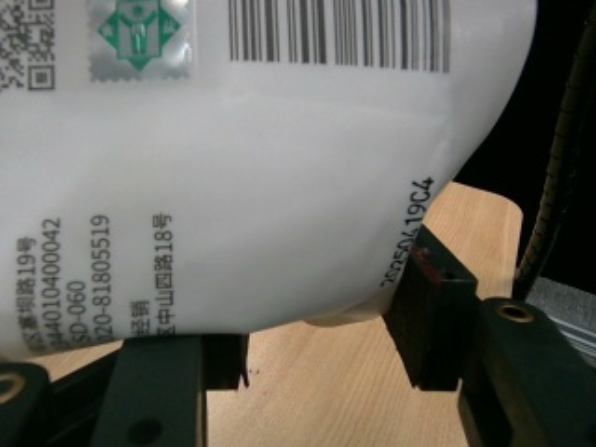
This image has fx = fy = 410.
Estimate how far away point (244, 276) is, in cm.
6.3
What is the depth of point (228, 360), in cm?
7.2
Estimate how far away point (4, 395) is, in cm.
5.4
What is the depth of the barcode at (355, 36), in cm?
6.2
